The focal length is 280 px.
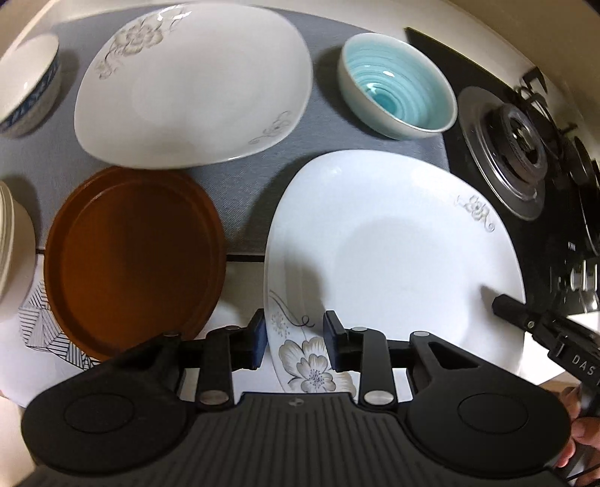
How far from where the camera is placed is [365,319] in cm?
18.2

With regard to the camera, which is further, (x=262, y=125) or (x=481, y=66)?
(x=481, y=66)

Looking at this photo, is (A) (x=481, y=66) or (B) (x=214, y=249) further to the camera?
(A) (x=481, y=66)

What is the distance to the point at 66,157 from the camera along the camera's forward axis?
167 millimetres

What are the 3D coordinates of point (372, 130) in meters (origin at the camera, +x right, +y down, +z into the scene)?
(0.070, -0.108, 0.230)

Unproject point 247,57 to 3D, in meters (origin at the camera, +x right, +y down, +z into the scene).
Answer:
(-0.042, -0.174, 0.208)

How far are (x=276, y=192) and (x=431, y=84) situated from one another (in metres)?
0.195

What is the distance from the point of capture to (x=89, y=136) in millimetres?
160

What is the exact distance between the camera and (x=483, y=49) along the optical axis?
1.068 feet

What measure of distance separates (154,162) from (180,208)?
37 mm

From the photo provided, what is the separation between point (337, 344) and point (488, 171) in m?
0.290

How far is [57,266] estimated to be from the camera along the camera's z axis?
0.500ft

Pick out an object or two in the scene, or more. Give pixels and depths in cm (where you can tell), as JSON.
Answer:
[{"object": "grey mat", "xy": [233, 187], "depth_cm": 19.5}, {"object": "blue-patterned bowl", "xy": [26, 89]}, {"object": "white floral plate", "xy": [394, 255], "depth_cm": 19.2}, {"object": "brown plate", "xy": [131, 262], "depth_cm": 17.0}, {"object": "teal bowl", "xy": [397, 86], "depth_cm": 23.3}]

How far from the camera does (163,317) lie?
0.556 feet

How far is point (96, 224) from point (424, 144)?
291 millimetres

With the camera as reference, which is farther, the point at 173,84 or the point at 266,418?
the point at 173,84

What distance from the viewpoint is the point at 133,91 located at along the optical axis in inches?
7.32

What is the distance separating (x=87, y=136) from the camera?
15.8 cm
